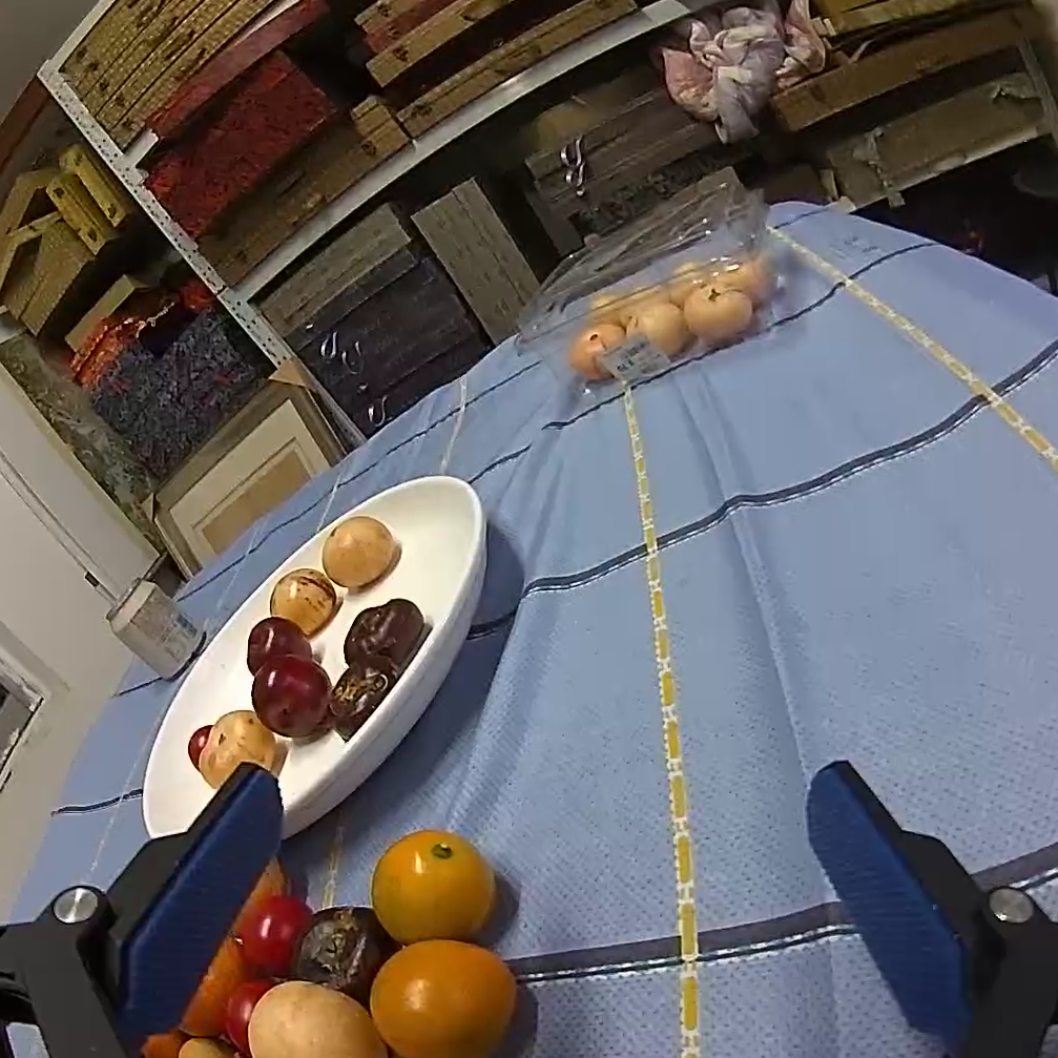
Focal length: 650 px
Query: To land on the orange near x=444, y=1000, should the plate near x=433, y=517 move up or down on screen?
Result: down
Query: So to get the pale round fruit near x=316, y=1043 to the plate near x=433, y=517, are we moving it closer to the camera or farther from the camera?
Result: farther
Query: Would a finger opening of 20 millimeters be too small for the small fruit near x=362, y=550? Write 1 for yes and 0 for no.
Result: 1
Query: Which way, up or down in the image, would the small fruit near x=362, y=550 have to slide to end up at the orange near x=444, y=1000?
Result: down
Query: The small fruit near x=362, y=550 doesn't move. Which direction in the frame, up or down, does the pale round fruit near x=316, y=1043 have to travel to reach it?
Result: up
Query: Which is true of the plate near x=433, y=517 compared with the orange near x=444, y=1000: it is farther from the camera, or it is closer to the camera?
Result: farther
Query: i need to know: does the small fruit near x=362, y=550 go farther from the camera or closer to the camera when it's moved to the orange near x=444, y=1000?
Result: closer
